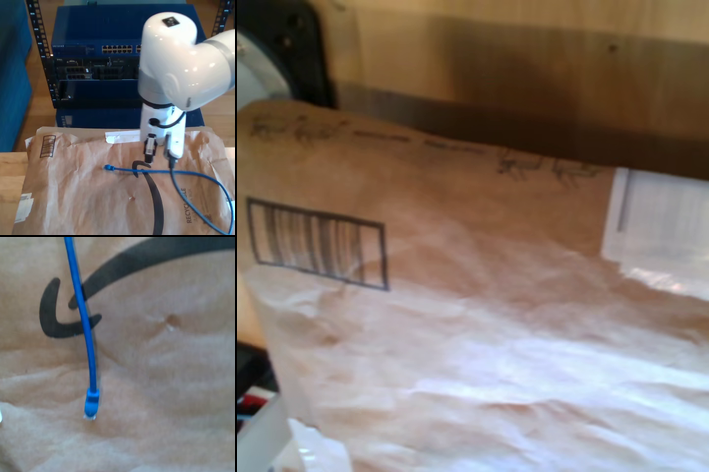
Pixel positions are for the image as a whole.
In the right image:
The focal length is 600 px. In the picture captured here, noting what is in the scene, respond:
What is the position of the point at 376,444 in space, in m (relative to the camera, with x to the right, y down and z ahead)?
(-0.066, 0.144, 0.420)

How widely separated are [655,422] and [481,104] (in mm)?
191

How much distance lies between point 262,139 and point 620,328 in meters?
0.182

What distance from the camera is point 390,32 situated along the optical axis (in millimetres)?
334

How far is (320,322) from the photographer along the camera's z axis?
336 millimetres

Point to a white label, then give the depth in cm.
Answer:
[689, 237], 22.6 cm

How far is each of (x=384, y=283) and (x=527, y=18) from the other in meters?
0.149

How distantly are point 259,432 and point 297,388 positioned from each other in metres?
0.164

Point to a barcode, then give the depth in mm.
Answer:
(317,243), 288 mm

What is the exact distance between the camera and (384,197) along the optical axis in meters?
0.264

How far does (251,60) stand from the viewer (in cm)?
36.2

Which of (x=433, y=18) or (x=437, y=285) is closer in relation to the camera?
(x=437, y=285)

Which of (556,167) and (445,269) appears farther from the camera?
(445,269)

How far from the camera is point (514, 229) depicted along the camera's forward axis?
0.247 meters

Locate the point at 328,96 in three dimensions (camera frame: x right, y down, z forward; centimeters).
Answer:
(-8.7, -8.5, 37.0)

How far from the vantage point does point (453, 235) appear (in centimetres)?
25.8

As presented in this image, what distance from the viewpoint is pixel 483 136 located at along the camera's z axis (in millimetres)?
344

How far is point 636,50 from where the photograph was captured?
0.287m

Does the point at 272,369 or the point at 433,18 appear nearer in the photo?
the point at 433,18
